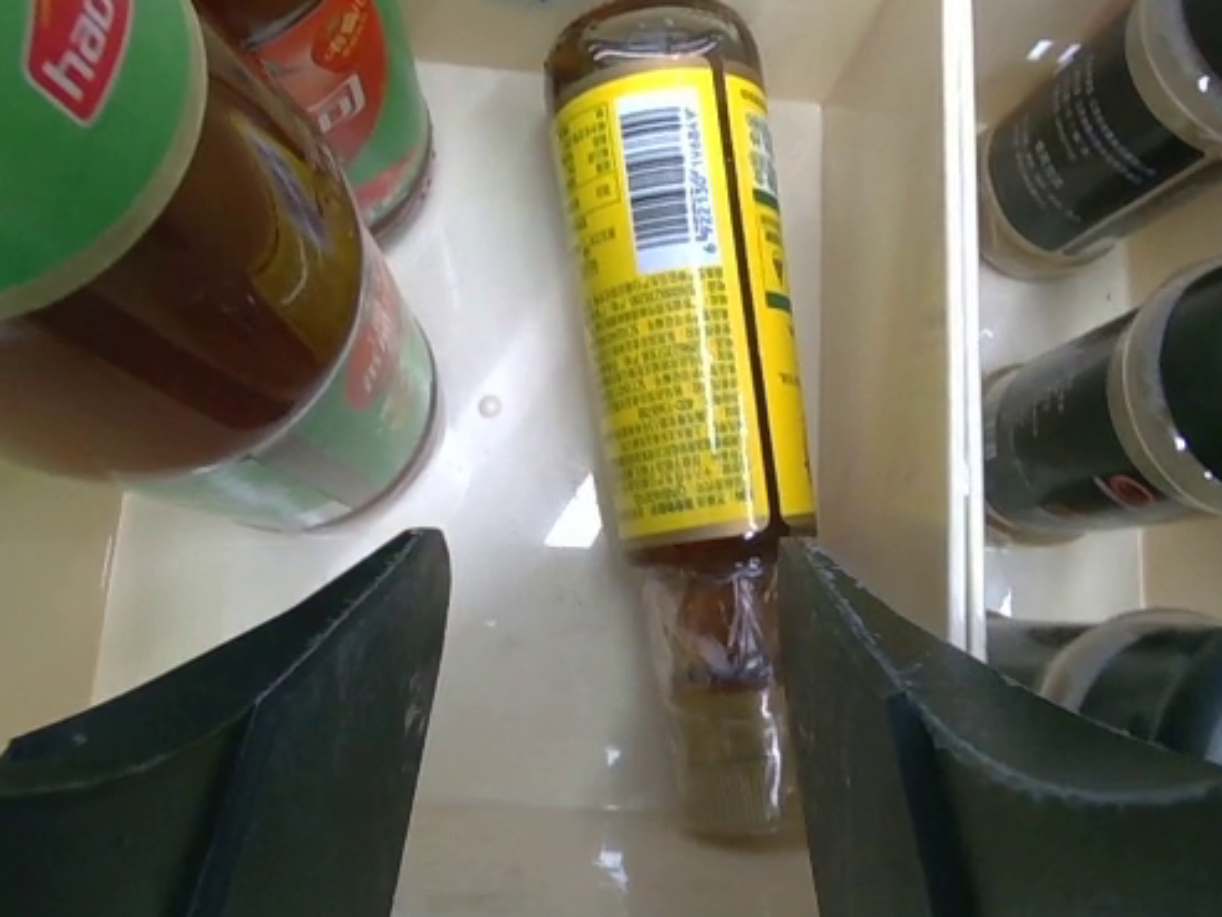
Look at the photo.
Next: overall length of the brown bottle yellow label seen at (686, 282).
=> Judging from the image, the brown bottle yellow label seen at (686, 282) is about 0.085m long.
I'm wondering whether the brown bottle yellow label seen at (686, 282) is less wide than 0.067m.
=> Yes
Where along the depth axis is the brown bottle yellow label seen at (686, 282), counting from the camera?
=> The range from the camera to the brown bottle yellow label seen at (686, 282) is 0.173m.
